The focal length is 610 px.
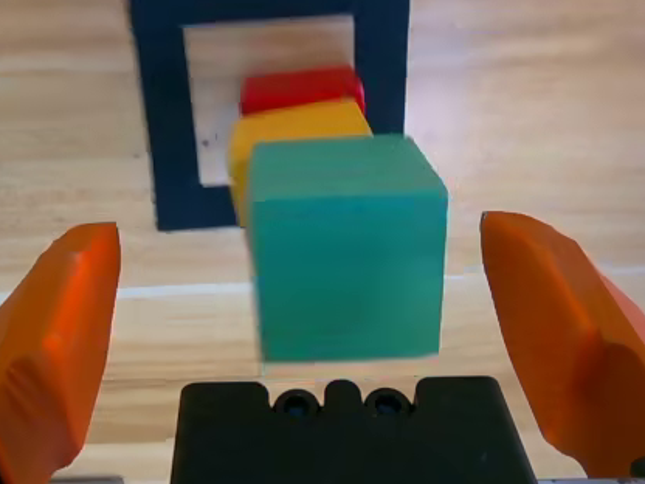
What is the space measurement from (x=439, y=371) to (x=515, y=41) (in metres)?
0.153

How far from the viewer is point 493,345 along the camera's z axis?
0.967 feet

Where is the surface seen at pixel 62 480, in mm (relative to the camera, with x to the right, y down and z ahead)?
(-138, 127, 318)

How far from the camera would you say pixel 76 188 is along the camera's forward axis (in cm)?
24.4

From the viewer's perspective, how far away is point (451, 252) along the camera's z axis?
270mm

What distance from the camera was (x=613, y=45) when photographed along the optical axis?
9.22 inches

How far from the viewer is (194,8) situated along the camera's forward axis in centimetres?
21.5

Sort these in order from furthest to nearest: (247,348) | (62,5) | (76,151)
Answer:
(247,348) → (76,151) → (62,5)

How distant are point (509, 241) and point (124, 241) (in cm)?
17.8

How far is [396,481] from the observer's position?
0.069 m

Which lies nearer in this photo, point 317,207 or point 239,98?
point 317,207

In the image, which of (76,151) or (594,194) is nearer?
(76,151)

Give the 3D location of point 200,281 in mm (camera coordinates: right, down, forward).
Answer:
(-54, 17, 268)

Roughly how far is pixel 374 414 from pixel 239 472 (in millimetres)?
18

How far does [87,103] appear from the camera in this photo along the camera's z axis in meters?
0.228

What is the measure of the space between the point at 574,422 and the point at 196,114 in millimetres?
175

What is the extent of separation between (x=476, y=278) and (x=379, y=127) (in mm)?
84

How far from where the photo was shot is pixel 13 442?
0.283 ft

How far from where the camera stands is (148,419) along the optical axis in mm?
302

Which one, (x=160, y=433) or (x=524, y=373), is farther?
(x=160, y=433)

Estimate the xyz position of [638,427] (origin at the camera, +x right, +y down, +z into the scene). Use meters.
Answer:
(0.046, 0.027, 0.095)

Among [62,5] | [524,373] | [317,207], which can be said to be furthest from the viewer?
[62,5]

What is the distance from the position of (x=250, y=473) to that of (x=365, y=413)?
0.017 metres
